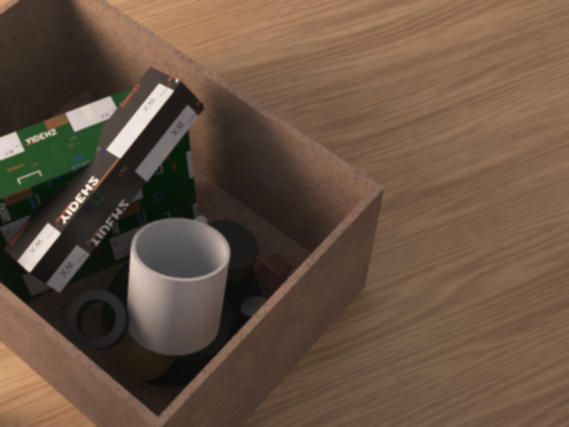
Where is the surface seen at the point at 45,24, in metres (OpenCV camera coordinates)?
(-0.228, -0.181, 0.901)

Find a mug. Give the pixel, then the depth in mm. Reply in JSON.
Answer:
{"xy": [175, 302], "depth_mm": 729}

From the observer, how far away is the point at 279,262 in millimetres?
864

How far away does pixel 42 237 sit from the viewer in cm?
74.4

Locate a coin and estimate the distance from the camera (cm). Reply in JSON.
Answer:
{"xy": [252, 305], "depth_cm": 85.2}

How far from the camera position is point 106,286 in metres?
0.89

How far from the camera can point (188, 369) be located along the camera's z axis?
0.83 m

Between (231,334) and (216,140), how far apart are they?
7.11 inches

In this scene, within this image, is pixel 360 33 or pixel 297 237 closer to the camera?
pixel 297 237

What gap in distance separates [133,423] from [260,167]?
10.74 inches

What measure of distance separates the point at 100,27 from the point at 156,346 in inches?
12.40

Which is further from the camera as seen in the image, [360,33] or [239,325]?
[360,33]

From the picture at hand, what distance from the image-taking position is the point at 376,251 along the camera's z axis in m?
0.92

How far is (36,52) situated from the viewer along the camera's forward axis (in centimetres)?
91.3

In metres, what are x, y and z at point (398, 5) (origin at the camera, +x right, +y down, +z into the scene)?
(0.132, -0.240, 1.090)

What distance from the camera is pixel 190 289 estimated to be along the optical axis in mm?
724

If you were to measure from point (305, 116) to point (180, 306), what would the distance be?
1.108ft

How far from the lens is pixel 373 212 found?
76.8cm
